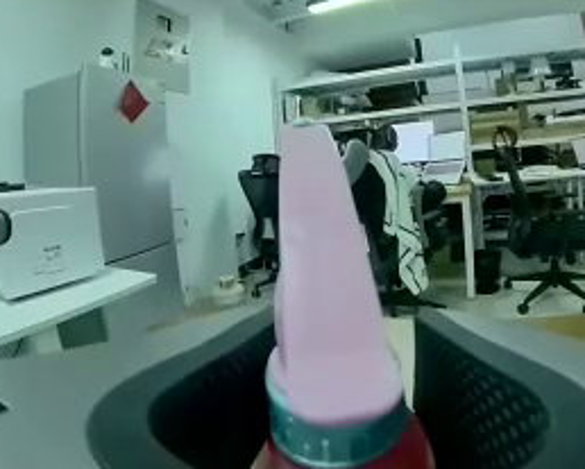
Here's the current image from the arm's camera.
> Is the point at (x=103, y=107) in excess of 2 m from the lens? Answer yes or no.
No
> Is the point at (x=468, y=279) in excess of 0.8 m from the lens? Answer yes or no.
Yes
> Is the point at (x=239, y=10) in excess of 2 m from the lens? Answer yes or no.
Yes
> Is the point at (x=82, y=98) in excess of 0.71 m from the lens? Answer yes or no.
Yes
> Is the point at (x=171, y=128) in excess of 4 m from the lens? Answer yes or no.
No
